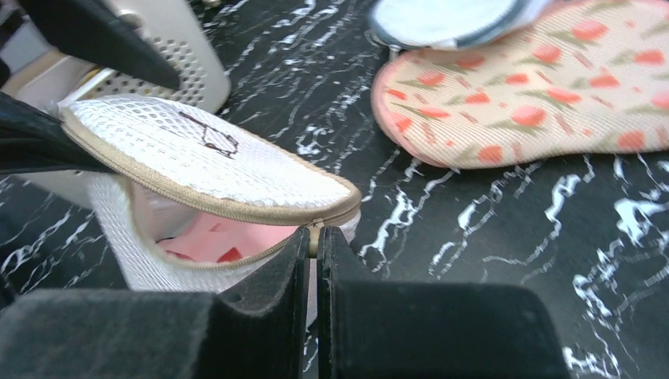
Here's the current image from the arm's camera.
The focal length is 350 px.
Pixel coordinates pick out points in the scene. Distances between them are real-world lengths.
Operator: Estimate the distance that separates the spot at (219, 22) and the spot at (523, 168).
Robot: 49 centimeters.
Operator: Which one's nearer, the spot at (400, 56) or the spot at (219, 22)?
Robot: The spot at (400, 56).
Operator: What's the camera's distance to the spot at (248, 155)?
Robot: 19 centimeters.
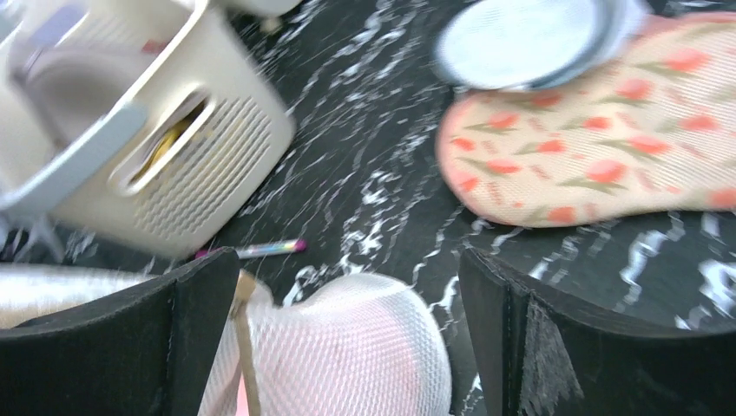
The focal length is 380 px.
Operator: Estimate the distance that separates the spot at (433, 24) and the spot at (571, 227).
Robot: 32 centimeters.
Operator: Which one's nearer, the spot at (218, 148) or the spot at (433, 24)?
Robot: The spot at (218, 148).
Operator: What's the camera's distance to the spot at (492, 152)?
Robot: 35 centimeters.
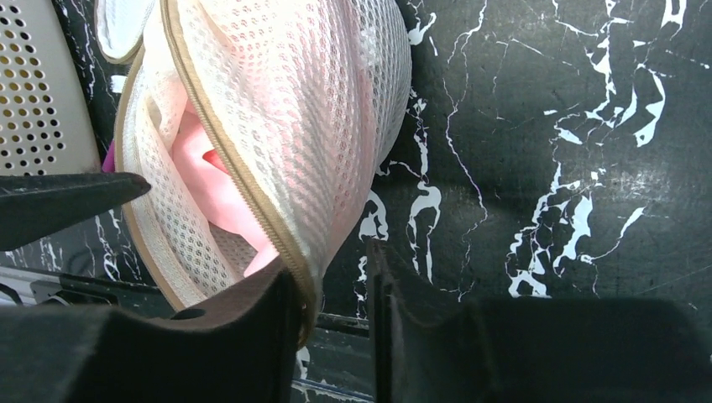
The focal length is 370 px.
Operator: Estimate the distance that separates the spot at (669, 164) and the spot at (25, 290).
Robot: 76 centimeters.
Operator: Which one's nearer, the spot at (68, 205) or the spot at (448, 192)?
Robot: The spot at (68, 205).
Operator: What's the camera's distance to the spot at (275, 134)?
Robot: 12 centimeters.
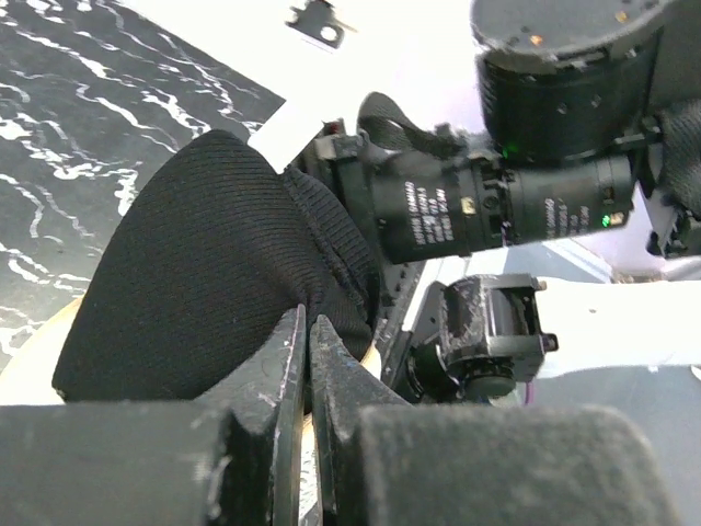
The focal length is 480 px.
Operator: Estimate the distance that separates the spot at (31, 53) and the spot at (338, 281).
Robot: 50 centimeters.
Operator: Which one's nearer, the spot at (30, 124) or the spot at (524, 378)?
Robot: The spot at (524, 378).
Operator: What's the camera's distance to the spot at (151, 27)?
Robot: 55 centimeters.
